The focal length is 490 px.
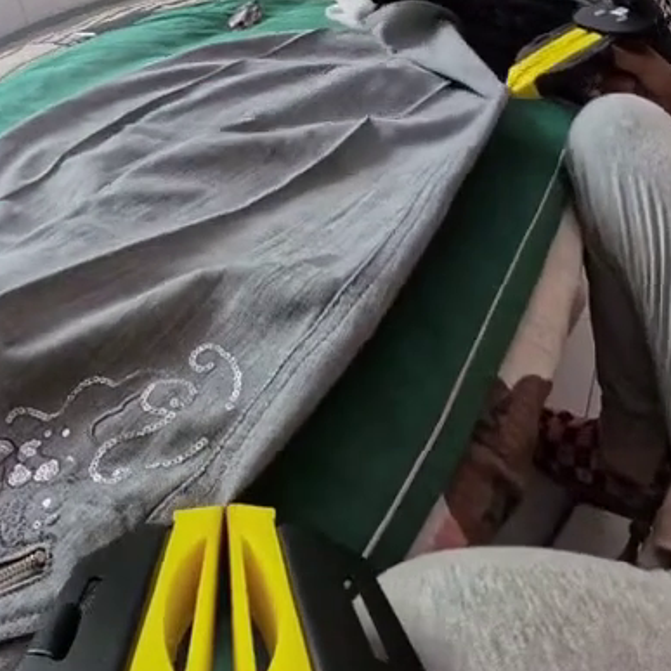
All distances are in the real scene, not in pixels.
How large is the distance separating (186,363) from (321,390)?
0.244 feet

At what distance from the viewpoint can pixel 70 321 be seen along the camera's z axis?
0.252 meters

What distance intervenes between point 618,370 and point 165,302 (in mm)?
535

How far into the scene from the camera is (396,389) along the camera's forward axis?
293 millimetres

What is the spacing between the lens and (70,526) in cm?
18.8

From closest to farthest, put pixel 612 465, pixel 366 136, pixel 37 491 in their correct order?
pixel 37 491, pixel 366 136, pixel 612 465

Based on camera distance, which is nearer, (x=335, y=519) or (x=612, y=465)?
(x=335, y=519)

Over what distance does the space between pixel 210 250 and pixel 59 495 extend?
0.646 feet

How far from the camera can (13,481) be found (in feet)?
0.647

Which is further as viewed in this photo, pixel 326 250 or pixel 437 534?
pixel 326 250

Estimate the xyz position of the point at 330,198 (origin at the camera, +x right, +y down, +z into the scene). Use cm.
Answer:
(-0.1, -11.4, 41.7)

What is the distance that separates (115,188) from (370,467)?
286 mm

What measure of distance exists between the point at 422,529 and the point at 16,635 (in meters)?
0.206

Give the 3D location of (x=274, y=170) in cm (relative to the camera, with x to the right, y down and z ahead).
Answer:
(-4.7, -14.5, 43.0)

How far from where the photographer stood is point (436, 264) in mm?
385

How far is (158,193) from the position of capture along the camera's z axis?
1.229ft

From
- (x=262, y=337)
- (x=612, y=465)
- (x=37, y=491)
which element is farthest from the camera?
(x=612, y=465)

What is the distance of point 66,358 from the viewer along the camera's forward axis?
236 millimetres

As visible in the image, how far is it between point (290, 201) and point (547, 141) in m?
0.403

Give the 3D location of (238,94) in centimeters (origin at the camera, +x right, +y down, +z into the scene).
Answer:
(-9.9, -29.4, 57.0)

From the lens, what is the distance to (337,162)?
1.478 feet

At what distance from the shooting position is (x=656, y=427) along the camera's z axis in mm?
556
